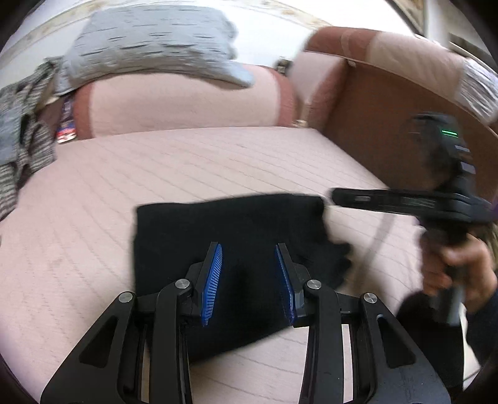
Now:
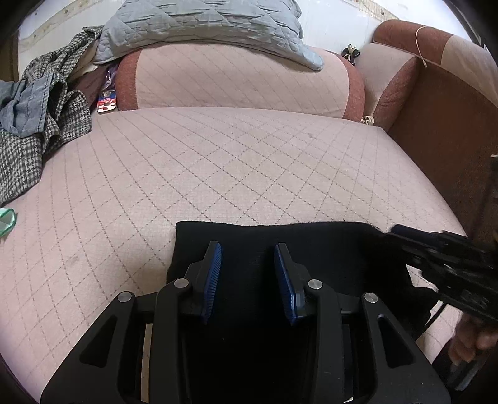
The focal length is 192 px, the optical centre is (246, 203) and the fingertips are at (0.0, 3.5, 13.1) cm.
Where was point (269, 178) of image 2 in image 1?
[205, 184]
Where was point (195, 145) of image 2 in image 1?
[144, 164]
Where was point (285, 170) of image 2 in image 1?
[219, 176]
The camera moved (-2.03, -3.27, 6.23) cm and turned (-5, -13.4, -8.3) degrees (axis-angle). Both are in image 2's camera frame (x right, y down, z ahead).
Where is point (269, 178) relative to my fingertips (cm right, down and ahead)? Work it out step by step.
Same point in image 1: (205, 184)
Lens distortion: too large to triangulate
Estimated depth: about 25.2 cm
Right of the camera = (x - centre x) * depth / focal length = (269 - 246) * 25.2 / 192 = 3.0 cm
Down from the camera = (y - centre y) * depth / focal length = (178 - 203) * 25.2 / 192 = -3.3 cm
Offset = (right, down, depth) - fingertips = (3.0, -3.3, 25.2) - (0.0, 3.5, 13.1) = (3.0, -6.8, 12.1) cm
Between the fingers? no
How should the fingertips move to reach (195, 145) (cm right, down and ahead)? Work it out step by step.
Same point in image 1: (144, 164)
Lens distortion: too large to triangulate
Estimated depth: about 28.6 cm
Right of the camera: about -8.1 cm
Down from the camera: about -9.2 cm
Offset = (right, down, depth) - fingertips = (-8.1, -9.2, 28.6) - (0.0, 3.5, 13.1) = (-8.1, -12.7, 15.5) cm
Between the fingers? no
